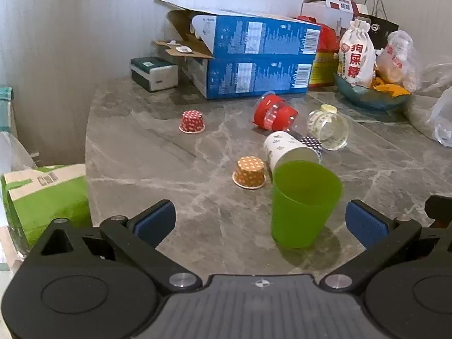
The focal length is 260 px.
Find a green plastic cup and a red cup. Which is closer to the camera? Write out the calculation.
Green plastic cup: at (305, 190), depth ≈ 29.4 cm
Red cup: at (192, 118), depth ≈ 47.3 cm
Comparison: 29.4 < 47.3
Answer: green plastic cup
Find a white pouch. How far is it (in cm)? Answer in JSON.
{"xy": [357, 56], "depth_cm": 64.6}
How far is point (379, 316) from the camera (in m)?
0.043
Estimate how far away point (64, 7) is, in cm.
50.2
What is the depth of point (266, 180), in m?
0.388
